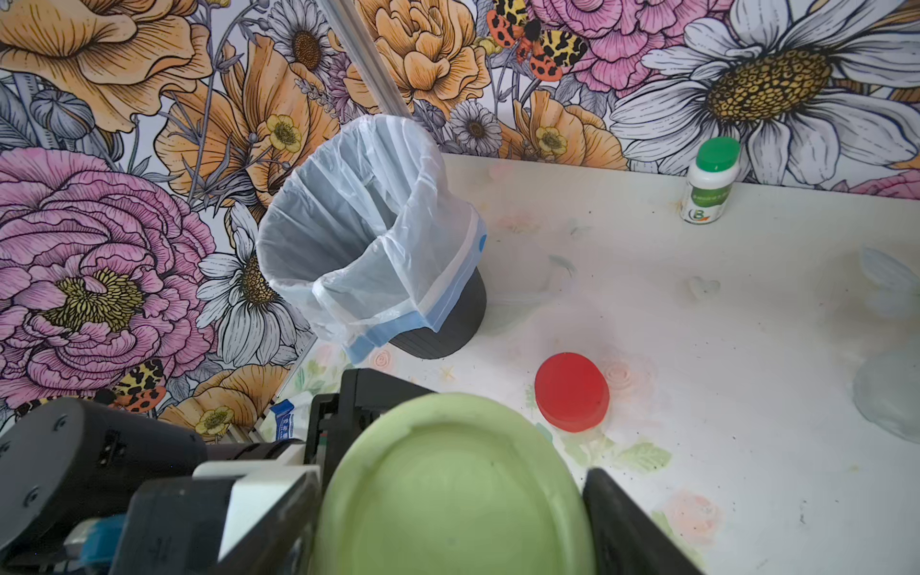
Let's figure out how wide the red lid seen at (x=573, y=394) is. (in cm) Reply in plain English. The true width of the red lid seen at (x=573, y=394) is 6.7 cm.
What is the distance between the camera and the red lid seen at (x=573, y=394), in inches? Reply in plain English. From where the picture was taken, the red lid seen at (x=573, y=394) is about 12.3 in away.
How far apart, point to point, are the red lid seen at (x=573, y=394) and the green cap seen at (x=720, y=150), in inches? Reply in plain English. Between the red lid seen at (x=573, y=394) and the green cap seen at (x=720, y=150), the distance is 13.0 in.
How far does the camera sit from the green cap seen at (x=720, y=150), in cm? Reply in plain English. The depth of the green cap seen at (x=720, y=150) is 38.3 cm.
